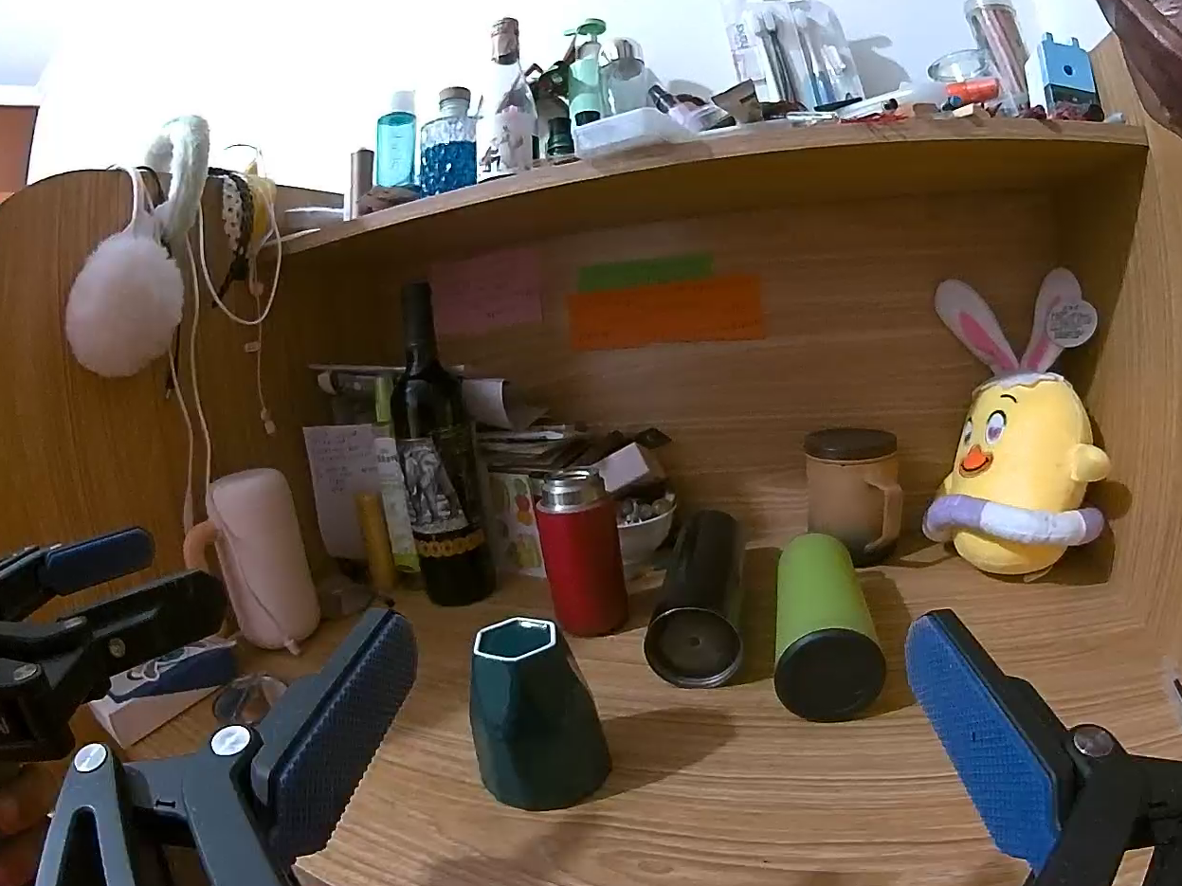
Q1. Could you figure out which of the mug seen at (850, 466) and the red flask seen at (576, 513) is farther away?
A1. That's the mug.

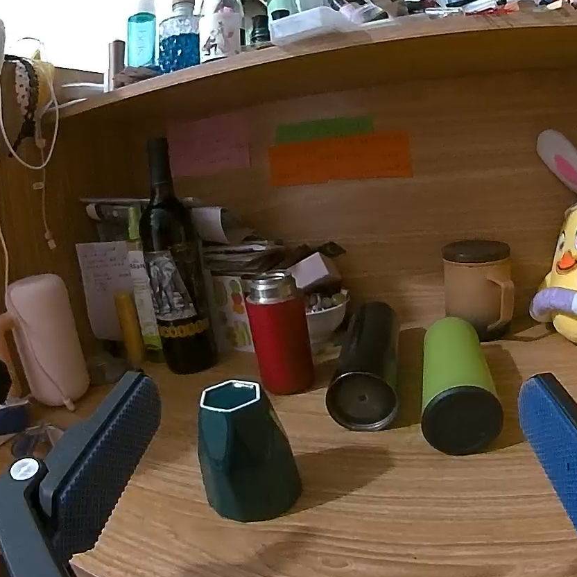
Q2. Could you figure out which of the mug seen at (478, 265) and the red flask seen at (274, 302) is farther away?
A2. That's the mug.

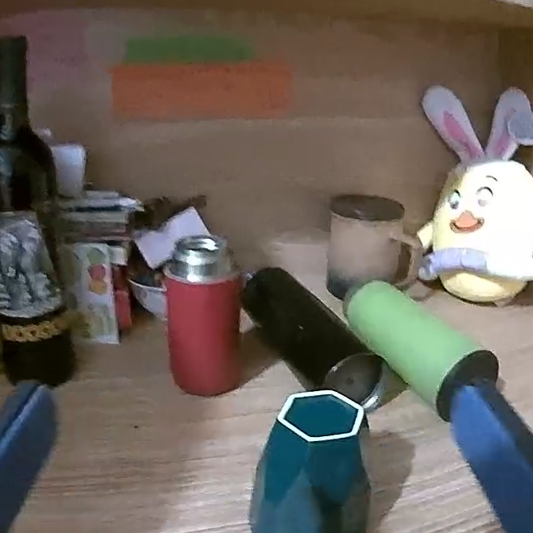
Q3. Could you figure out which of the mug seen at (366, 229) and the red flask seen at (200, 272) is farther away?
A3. That's the mug.

